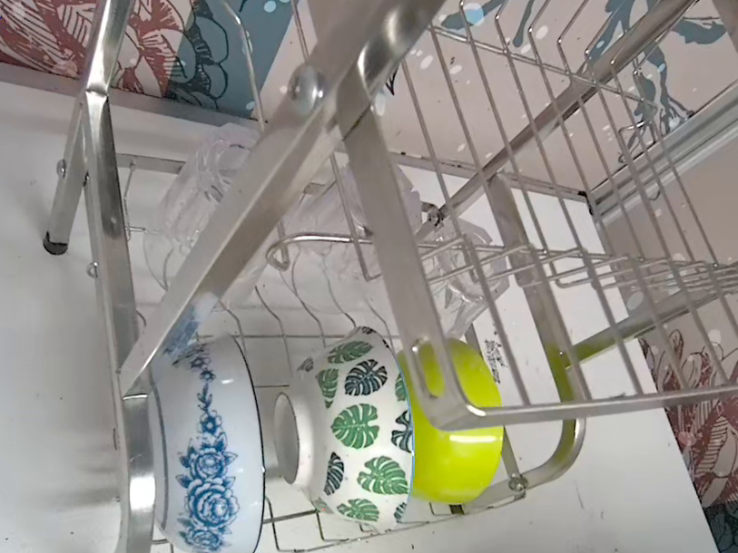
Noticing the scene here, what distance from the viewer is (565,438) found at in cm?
44.0

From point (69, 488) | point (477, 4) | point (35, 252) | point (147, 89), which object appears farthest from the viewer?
point (477, 4)

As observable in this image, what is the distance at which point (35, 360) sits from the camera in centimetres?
38.5

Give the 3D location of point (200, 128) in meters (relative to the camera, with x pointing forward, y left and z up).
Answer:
(0.565, 0.154, 0.121)

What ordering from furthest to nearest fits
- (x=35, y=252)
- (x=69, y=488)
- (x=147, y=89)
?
(x=147, y=89), (x=35, y=252), (x=69, y=488)

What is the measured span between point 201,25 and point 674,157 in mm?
648

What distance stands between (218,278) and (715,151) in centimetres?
83.9

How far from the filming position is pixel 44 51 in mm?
508

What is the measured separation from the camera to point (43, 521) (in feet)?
1.124

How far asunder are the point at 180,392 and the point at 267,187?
6.43 inches

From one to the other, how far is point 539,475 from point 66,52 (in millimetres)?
493

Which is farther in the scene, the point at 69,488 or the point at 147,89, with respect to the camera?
the point at 147,89

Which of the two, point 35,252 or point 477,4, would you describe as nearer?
point 35,252

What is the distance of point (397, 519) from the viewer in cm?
34.6

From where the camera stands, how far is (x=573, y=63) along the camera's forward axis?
28.60 inches

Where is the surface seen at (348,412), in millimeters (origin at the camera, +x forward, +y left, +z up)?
(335, 13, -72)

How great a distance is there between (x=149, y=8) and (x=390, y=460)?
0.394m

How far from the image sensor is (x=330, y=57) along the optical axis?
0.432 ft

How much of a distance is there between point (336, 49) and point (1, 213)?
0.382 meters

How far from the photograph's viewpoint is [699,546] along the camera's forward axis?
0.702m

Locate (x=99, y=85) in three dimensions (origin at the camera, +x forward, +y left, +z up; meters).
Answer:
(0.327, 0.142, 0.091)

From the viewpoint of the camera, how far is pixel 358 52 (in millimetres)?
127
